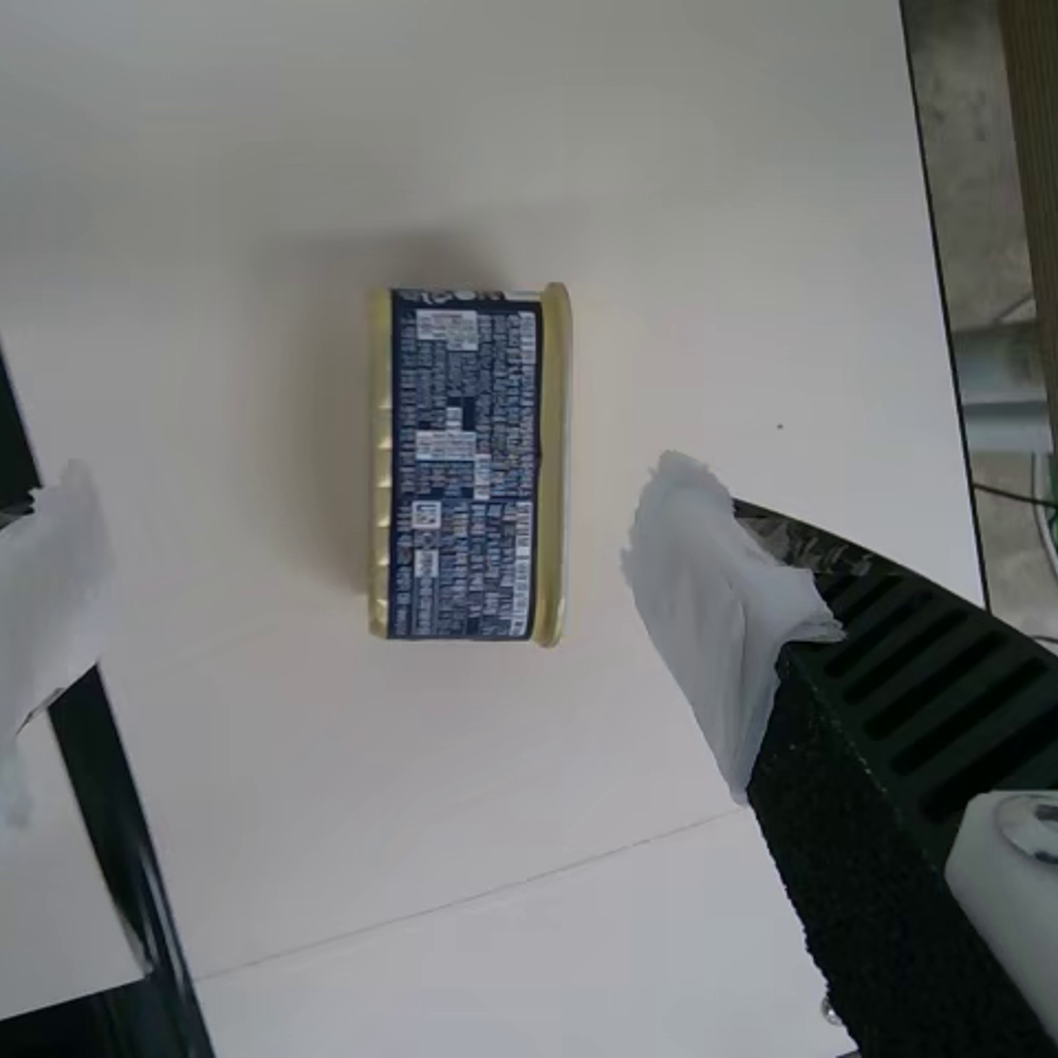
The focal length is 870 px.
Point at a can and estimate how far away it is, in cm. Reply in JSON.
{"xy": [466, 466], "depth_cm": 21.6}
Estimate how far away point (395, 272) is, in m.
0.265
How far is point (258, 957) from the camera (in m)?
0.287
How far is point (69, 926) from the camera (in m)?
0.274
